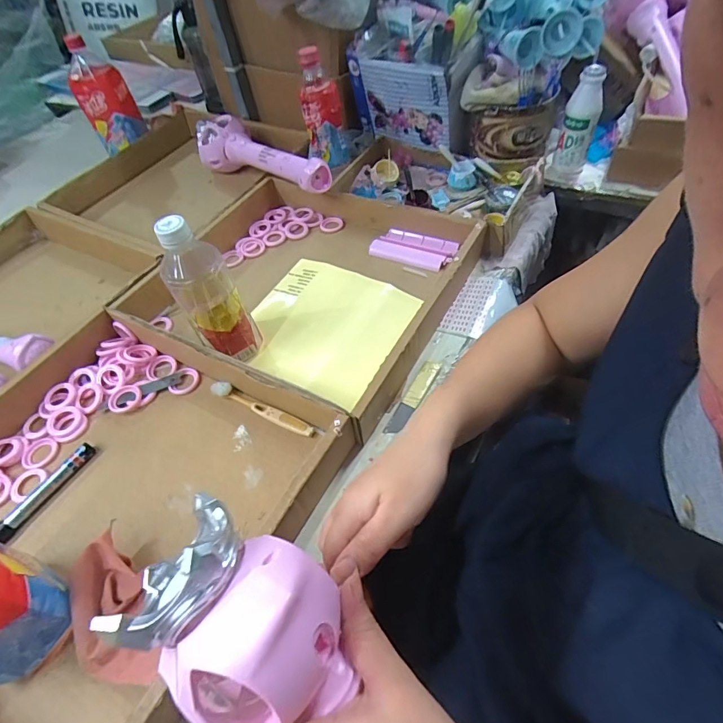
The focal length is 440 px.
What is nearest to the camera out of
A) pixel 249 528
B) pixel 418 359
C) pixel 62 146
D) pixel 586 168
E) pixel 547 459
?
pixel 249 528

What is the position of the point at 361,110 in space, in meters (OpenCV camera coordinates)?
(0.000, -0.442, 0.769)

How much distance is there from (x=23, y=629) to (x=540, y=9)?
96.6cm

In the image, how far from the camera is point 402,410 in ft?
1.559

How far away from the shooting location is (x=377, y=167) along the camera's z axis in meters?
0.744

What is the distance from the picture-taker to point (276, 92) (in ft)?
2.753

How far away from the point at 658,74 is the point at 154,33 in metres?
1.314

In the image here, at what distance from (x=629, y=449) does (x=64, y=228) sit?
82.2cm

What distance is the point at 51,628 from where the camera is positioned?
0.346m

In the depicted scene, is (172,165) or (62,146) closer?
(172,165)

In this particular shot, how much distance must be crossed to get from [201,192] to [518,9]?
0.605 m

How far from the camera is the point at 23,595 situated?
320mm

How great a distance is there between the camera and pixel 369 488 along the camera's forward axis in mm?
284

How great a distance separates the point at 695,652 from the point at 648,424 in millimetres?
113

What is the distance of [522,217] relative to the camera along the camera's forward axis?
62.3cm

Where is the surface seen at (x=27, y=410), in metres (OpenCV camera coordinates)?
(-0.390, 0.058, 0.510)

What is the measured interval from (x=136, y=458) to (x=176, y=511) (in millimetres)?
91

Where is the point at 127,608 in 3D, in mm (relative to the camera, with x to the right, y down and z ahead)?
(-195, 205, 362)

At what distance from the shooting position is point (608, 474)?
277 millimetres

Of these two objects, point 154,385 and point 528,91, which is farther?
point 528,91

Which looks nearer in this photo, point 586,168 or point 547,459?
point 547,459

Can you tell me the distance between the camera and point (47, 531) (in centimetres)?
42.3

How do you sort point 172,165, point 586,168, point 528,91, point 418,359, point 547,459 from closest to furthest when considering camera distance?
1. point 547,459
2. point 418,359
3. point 528,91
4. point 586,168
5. point 172,165
